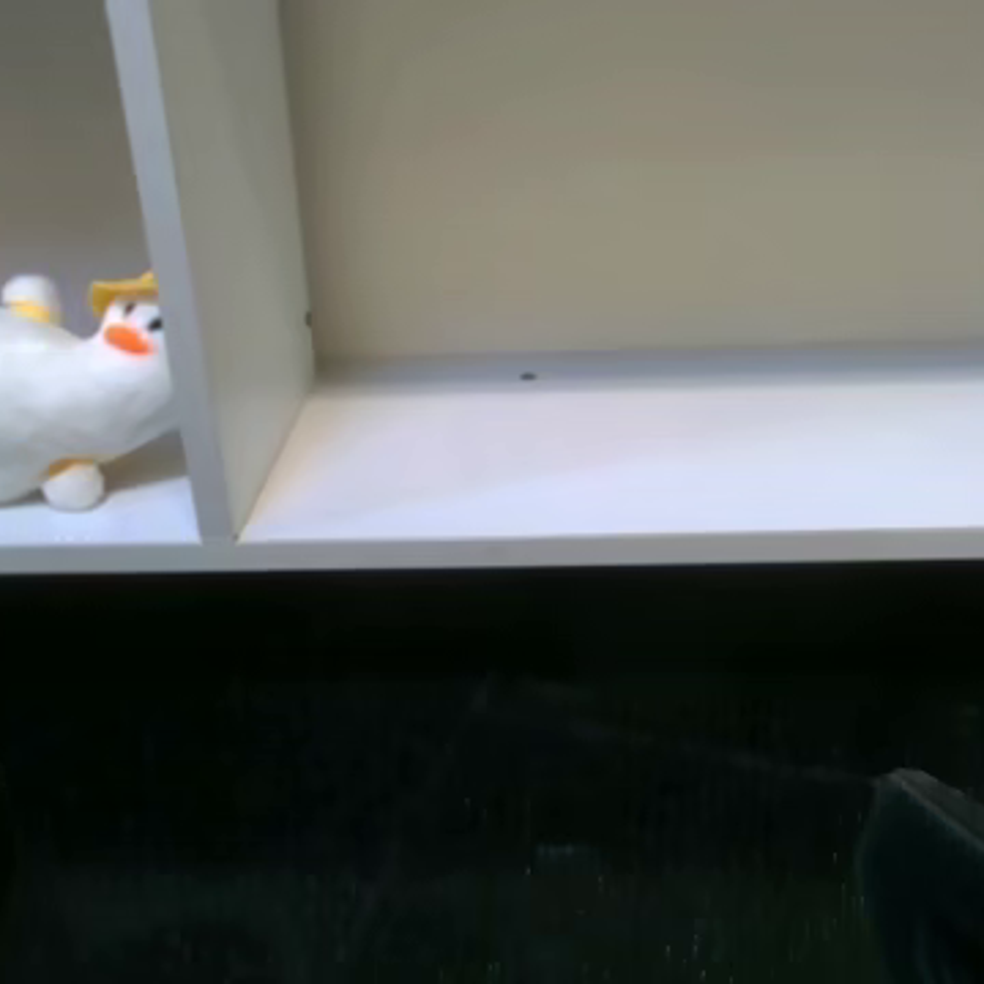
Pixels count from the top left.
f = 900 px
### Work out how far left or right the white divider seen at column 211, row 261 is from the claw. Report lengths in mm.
95 to the left

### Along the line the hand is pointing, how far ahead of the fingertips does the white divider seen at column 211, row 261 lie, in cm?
23

